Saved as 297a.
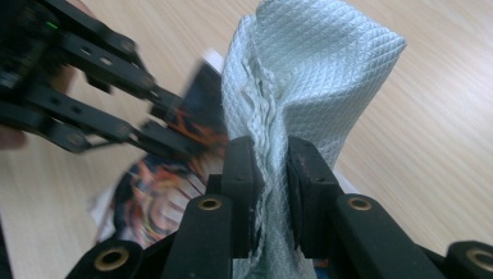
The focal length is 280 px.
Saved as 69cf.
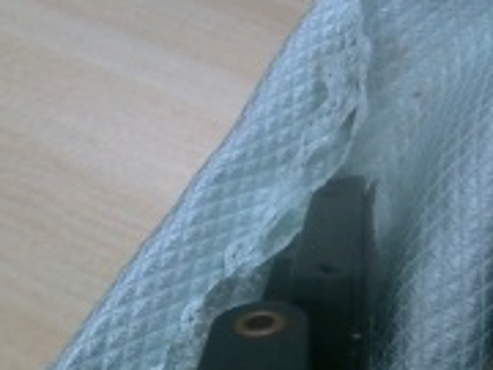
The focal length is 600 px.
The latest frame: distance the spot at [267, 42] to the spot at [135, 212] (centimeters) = 5
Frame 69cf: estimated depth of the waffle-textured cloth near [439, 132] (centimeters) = 9
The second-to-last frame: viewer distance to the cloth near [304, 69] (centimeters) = 10
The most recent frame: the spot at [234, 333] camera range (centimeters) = 7
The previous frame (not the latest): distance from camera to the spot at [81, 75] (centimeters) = 28
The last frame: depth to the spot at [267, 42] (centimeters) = 14
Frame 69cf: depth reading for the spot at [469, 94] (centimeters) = 9
